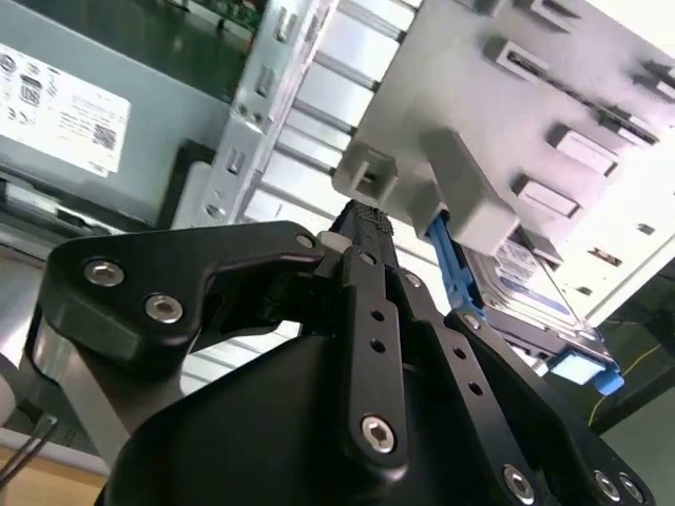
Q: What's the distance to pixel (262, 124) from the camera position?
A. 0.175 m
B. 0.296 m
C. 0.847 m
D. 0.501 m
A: A
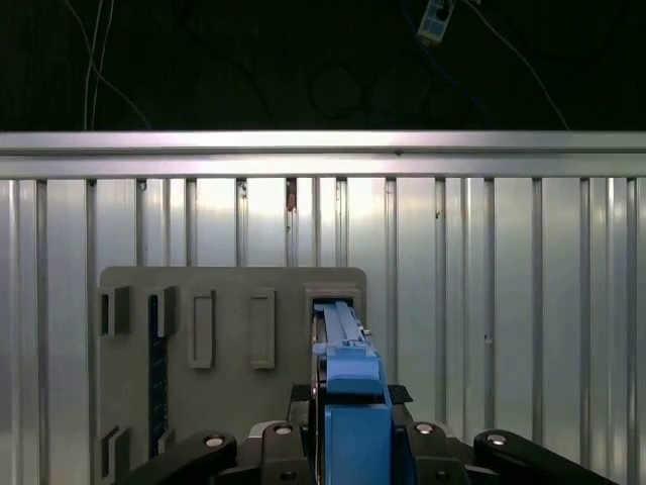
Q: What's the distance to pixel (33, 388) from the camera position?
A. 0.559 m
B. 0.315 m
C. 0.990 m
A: B
